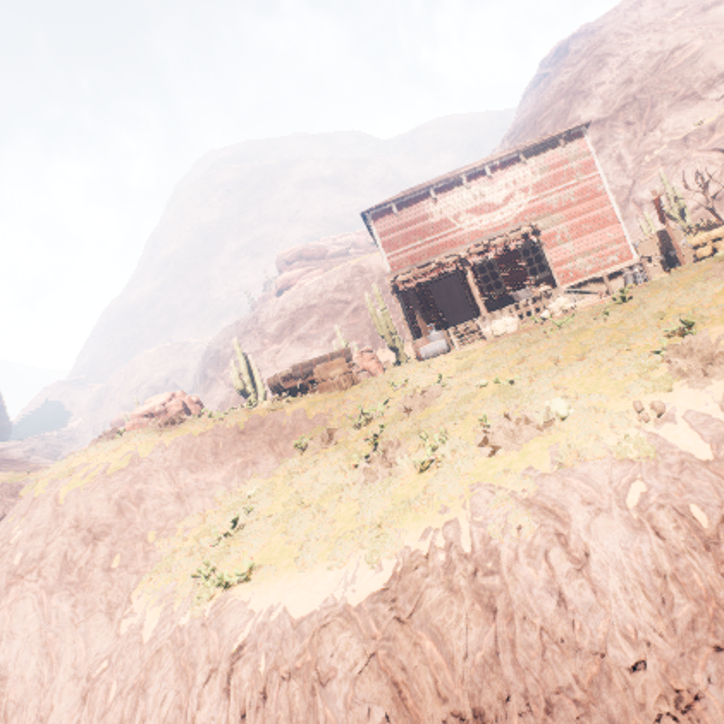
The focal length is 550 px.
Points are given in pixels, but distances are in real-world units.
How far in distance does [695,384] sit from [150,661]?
36.2ft

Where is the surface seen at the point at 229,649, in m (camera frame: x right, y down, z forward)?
(-2.16, 4.73, 9.42)

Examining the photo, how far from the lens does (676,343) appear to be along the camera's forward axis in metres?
10.6

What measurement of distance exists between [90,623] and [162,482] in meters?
4.44

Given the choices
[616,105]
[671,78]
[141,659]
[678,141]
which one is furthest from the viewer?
[616,105]

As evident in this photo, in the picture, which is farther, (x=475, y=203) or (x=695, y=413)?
(x=475, y=203)

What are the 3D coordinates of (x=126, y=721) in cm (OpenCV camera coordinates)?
(-415, 636, 1027)

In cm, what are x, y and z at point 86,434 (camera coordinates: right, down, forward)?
(-3817, 992, 7918)

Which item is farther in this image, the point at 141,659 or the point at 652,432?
the point at 141,659

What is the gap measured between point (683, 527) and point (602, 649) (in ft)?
6.27

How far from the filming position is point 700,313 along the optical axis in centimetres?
1142

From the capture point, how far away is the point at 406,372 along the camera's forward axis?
18.4 meters

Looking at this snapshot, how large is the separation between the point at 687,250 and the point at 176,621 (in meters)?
23.0

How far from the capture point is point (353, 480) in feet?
41.7

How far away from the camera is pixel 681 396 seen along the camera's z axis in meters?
8.93

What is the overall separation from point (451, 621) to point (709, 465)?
4229 millimetres

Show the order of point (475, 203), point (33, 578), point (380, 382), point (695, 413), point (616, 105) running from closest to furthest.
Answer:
point (695, 413) → point (33, 578) → point (380, 382) → point (475, 203) → point (616, 105)

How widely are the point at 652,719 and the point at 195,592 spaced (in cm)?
868

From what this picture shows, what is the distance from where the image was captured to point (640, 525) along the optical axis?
7463mm

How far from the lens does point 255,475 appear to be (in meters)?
16.4

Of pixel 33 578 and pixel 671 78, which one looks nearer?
pixel 33 578

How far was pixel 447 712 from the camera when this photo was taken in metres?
7.22

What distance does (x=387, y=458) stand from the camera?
39.0 ft
